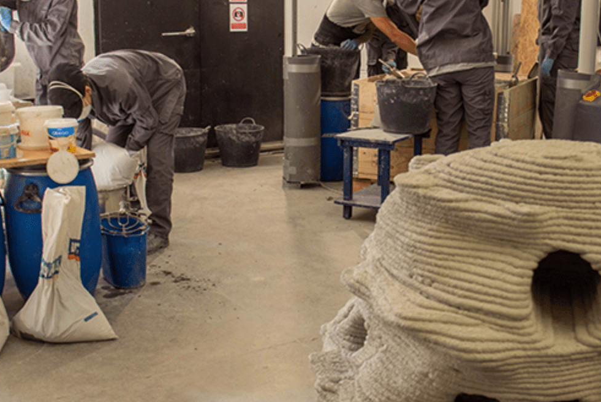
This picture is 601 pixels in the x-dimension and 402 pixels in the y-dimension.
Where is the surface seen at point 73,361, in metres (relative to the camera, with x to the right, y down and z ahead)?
(-1.04, 0.73, 3.74)

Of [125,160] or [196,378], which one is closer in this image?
[196,378]

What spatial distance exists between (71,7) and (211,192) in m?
1.90

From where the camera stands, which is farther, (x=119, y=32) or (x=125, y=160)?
(x=119, y=32)

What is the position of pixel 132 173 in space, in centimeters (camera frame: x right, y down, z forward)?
(-98, -16, 475)

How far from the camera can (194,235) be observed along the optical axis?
5645 mm

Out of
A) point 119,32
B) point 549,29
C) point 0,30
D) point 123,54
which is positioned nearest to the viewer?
point 0,30

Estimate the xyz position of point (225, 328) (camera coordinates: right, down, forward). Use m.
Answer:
(-0.38, 0.64, 4.12)

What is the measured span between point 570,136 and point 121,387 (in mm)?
2994

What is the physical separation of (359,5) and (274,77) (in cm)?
198

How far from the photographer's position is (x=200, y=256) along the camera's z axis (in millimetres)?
5203

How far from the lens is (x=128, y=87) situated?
4.81 m

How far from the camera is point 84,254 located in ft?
13.3

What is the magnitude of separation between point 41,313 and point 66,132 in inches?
34.7

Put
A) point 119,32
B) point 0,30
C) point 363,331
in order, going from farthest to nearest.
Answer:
point 119,32
point 0,30
point 363,331

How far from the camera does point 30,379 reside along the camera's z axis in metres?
3.57

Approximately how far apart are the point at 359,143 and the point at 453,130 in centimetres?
71

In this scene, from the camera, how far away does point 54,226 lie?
372 cm

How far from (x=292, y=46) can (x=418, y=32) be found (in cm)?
122

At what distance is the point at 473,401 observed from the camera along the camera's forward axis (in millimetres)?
1710

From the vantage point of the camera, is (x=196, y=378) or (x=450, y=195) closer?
(x=450, y=195)

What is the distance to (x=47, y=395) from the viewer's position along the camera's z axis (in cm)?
343

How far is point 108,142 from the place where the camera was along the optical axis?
5089 mm
